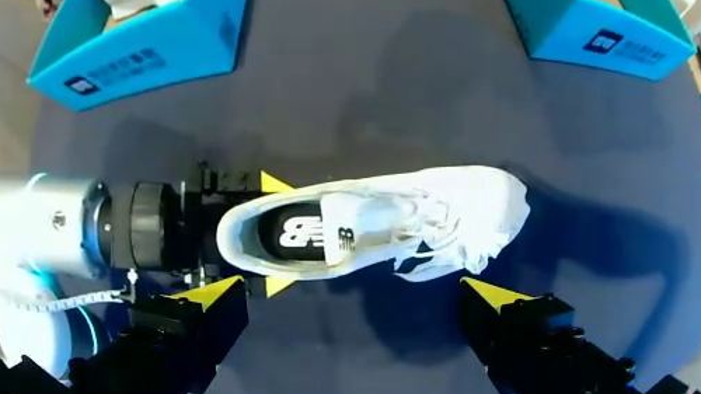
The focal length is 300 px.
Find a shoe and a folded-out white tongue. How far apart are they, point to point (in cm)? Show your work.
Shoe: pixel (438, 222), depth ~ 22.8 cm
Folded-out white tongue: pixel (359, 223), depth ~ 21.0 cm
Difference in the image plane ~ 6.3 cm
Depth difference = 22.8 - 21.0 = 1.8 cm
Total distance = sqrt(difference in the image plane**2 + depth difference**2) = sqrt(6.3**2 + 1.8**2) = 6.6 cm
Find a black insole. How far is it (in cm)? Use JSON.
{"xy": [292, 236], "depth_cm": 26.8}
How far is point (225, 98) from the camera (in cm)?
34.6
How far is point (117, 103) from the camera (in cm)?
36.1
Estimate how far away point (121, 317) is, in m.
0.294
